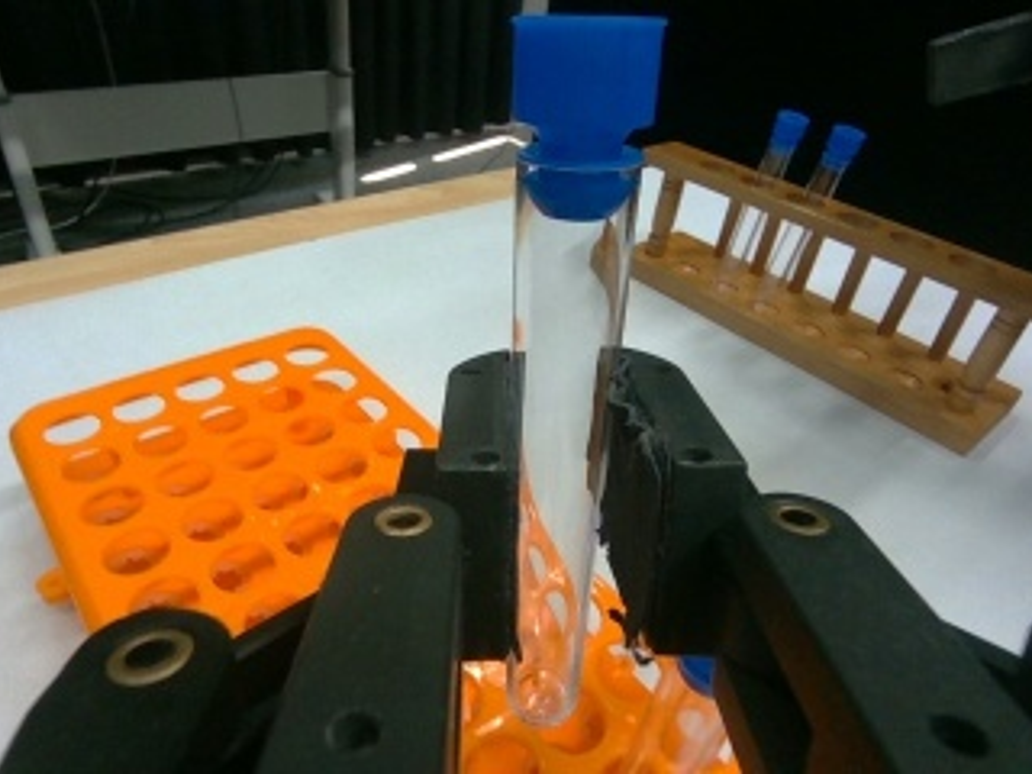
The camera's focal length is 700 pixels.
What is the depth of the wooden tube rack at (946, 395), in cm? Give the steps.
True size ≈ 8.8 cm
Opposite edges: (809, 368), (867, 214)
Apparent size = √((867 − 809)² + (368 − 214)²) = 165 px
Distance from the camera = focal length × true size ÷ apparent size = 700 × 8.8 ÷ 165 = 37.3 cm
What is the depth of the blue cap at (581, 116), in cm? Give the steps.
True size ≈ 1.3 cm
Opposite edges: (514, 116), (653, 116)
Apparent size = 653 − 514 = 139 px
Distance from the camera = focal length × true size ÷ apparent size = 700 × 1.3 ÷ 139 = 6.5 cm
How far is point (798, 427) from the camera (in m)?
0.363
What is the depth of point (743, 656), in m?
0.073
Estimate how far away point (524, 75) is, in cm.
6.2
